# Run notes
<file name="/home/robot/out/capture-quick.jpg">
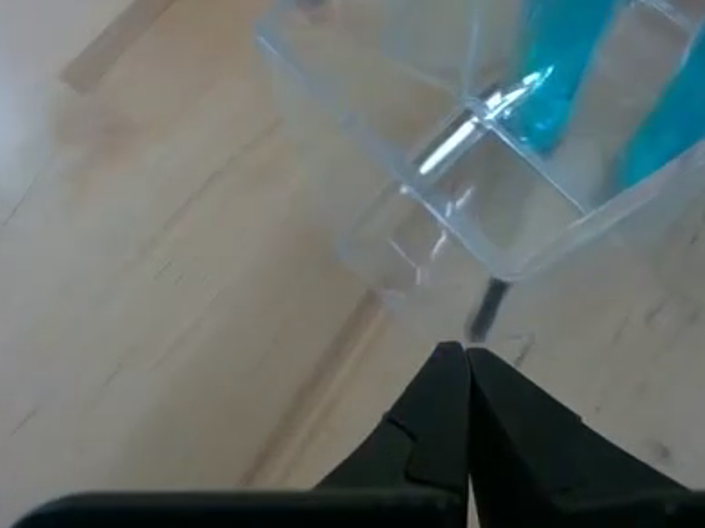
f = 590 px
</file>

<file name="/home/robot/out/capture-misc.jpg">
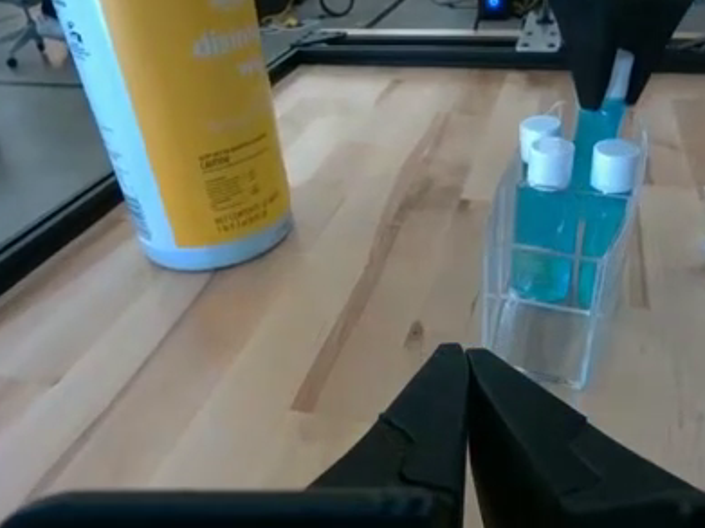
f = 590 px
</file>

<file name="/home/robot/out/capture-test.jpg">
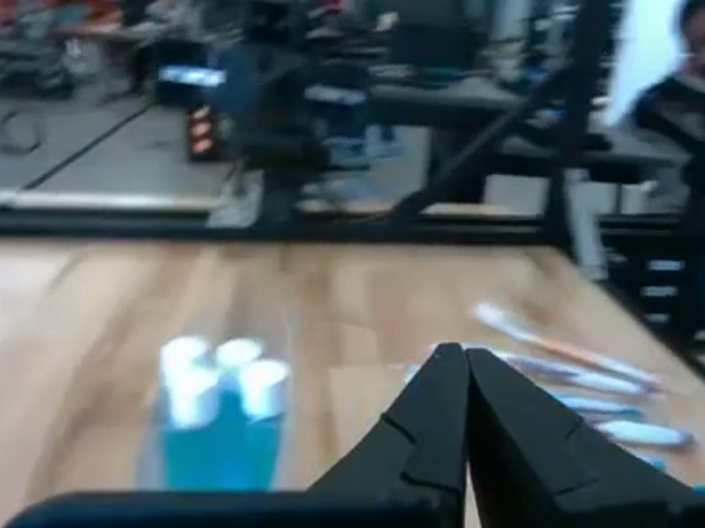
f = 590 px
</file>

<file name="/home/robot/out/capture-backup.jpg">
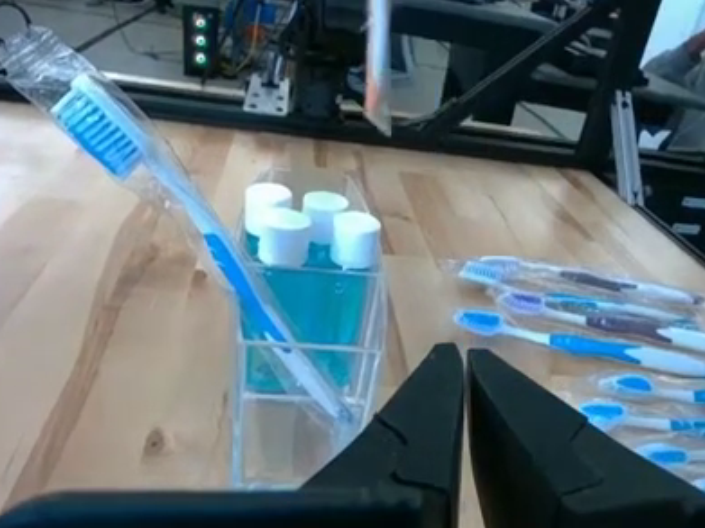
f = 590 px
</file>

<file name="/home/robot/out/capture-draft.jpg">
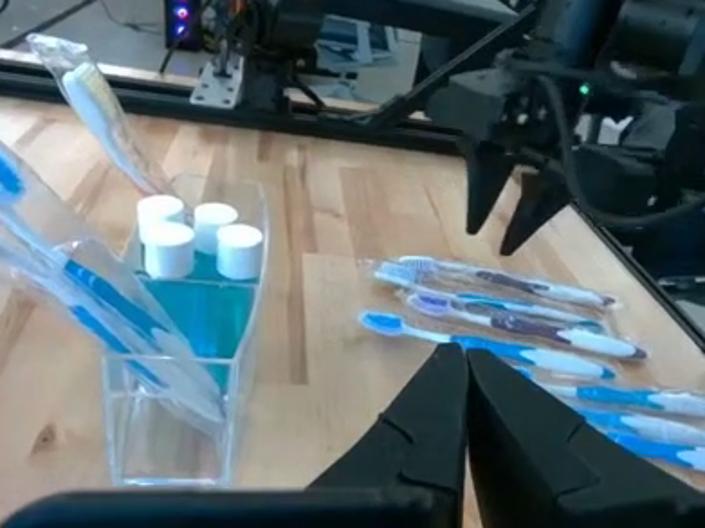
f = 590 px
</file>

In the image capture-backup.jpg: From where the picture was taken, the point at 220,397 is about 33 centimeters away.
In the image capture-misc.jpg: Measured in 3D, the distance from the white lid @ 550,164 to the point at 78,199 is 39 centimeters.
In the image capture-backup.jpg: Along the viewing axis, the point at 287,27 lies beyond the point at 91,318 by 30 centimeters.
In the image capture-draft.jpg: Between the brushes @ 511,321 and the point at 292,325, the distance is 16 centimeters.
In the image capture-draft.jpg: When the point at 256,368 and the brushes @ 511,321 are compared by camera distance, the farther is the brushes @ 511,321.
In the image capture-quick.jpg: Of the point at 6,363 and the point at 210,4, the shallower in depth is the point at 6,363.
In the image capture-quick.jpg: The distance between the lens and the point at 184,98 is 23 centimeters.
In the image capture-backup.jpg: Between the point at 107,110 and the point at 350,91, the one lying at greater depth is the point at 350,91.
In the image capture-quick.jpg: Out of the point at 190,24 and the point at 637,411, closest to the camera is the point at 637,411.
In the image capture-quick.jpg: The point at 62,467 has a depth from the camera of 19 centimeters.
